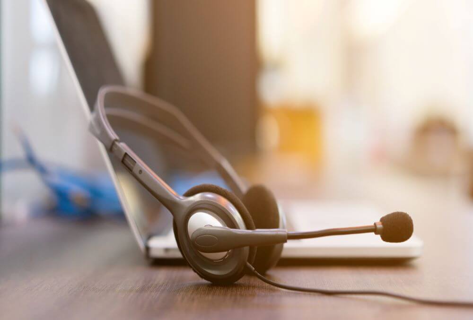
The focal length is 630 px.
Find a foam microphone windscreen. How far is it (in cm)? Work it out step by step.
Position in the image: (397, 227)
Endpoints: (380, 234), (412, 220)
Apparent span = √((412 − 380)² + (234 − 220)²) = 35 px
Actual span ≈ 2.0 cm
Distance from the camera = focal length × actual span ÷ apparent span = 630 × 2.0 ÷ 35 = 36.0 cm
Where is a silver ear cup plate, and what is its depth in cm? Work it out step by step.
Position in the image: (204, 222)
Endpoints: (196, 211), (219, 260)
Apparent span = √((219 − 196)² + (260 − 211)²) = 54 px
Actual span ≈ 3.2 cm
Distance from the camera = focal length × actual span ÷ apparent span = 630 × 3.2 ÷ 54 = 37.3 cm
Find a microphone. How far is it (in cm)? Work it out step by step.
Position in the image: (275, 236)
Endpoints: (190, 240), (412, 227)
Apparent span = √((412 − 190)² + (240 − 227)²) = 222 px
Actual span ≈ 12.8 cm
Distance from the camera = focal length × actual span ÷ apparent span = 630 × 12.8 ÷ 222 = 36.3 cm
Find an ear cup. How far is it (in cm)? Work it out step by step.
Position in the image: (237, 206)
Endpoints: (205, 184), (242, 274)
Apparent span = √((242 − 205)² + (274 − 184)²) = 97 px
Actual span ≈ 5.9 cm
Distance from the camera = focal length × actual span ÷ apparent span = 630 × 5.9 ÷ 97 = 38.3 cm
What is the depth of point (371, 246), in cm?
42.7
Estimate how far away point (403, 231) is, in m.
0.361
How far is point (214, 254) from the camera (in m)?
0.370
